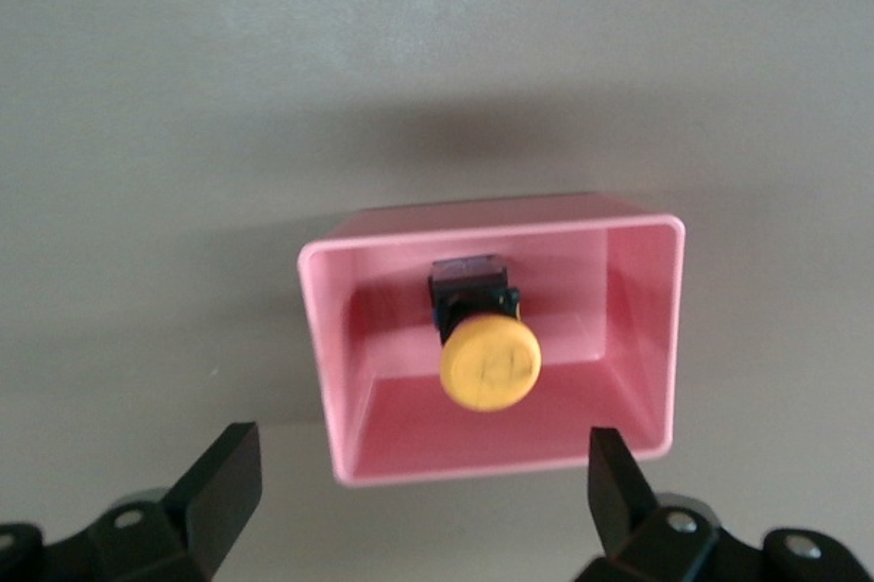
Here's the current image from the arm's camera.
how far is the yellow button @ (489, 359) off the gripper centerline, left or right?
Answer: 2.0 cm to the right.
